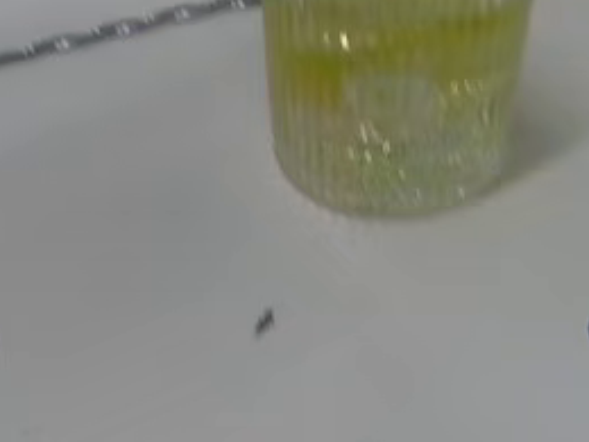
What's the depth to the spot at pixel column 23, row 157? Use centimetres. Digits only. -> 26.7
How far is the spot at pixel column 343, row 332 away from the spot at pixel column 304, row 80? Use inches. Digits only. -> 2.5
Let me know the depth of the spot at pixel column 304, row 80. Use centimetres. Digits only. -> 22.9
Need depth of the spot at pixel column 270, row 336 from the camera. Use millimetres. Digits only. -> 217
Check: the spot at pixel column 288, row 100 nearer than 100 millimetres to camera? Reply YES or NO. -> NO
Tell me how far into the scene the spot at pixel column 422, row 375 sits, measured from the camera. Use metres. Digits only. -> 0.207
